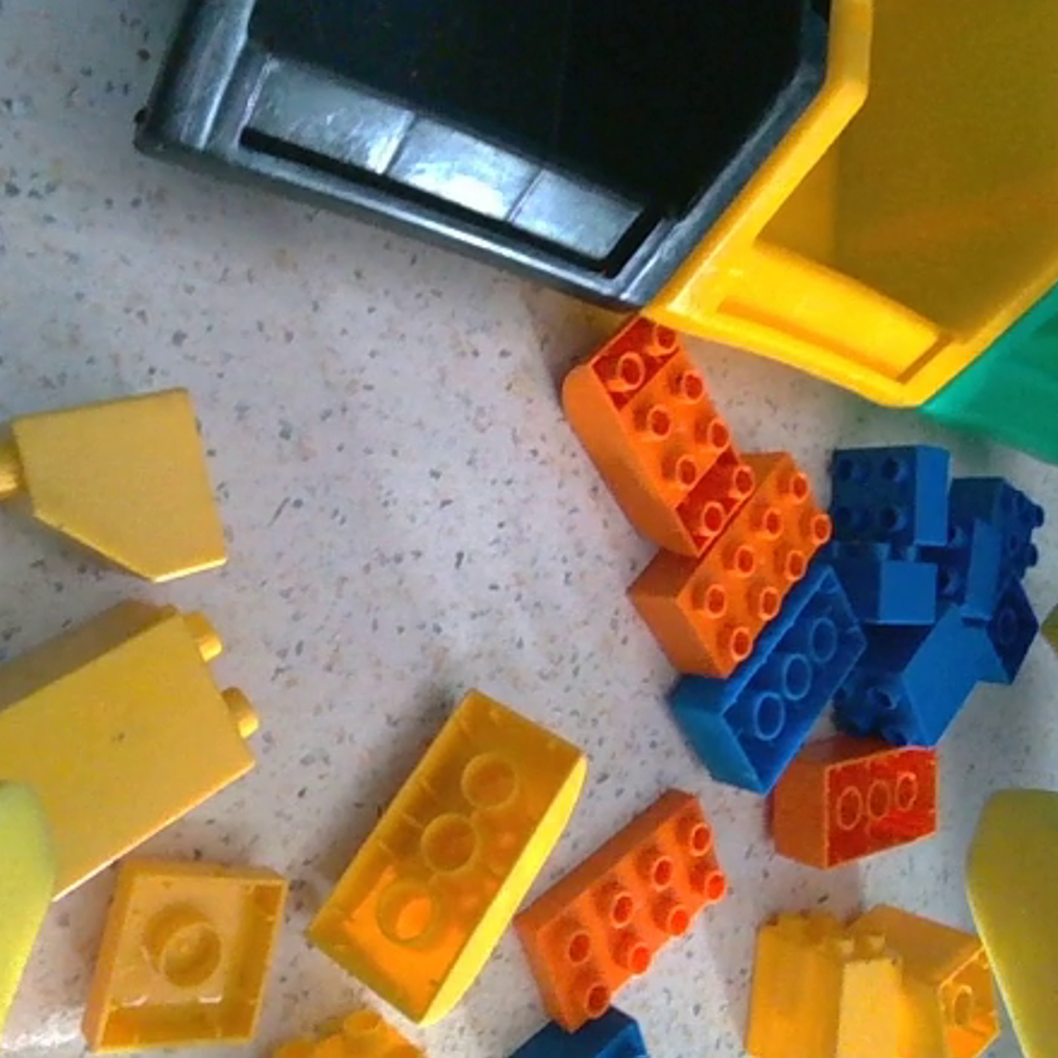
To pass between the upturned yellow brick at (448, 852) and the orange-red brick at (623, 907) without going around either, which side of the upturned yellow brick at (448, 852) should the fingers skim past, left or right? Right
After an up-down flip of the picture, where would the orange-red brick at (623, 907) sit relative to the upturned yellow brick at (448, 852): left or right? Right
